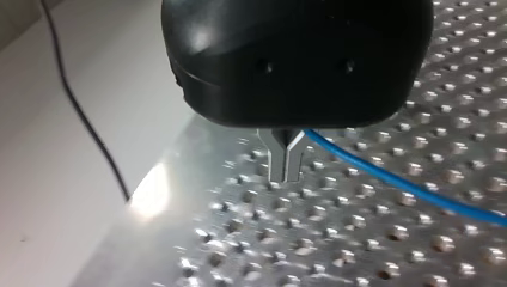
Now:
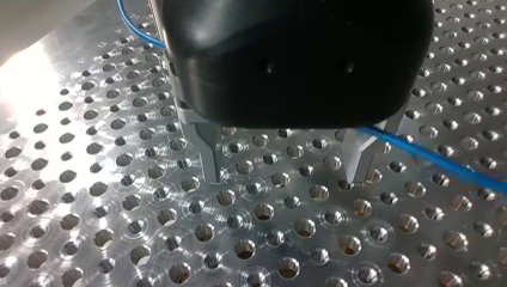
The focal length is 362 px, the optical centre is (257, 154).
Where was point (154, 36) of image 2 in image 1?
hidden
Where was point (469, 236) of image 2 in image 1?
out of view
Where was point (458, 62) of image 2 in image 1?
out of view
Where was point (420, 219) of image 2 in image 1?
out of view
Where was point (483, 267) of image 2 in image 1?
out of view
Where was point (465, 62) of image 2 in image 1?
out of view
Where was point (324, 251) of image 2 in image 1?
out of view
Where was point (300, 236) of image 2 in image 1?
out of view
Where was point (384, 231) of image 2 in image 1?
out of view
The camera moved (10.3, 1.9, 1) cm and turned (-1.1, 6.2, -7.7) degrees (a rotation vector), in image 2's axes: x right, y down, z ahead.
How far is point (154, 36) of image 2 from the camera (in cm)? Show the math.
Match in image 1: hidden, so can't triangulate
Depth by eye: about 26.5 cm
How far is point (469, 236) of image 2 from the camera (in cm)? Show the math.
Match in image 1: out of view, so can't triangulate
Depth by eye: about 15.6 cm
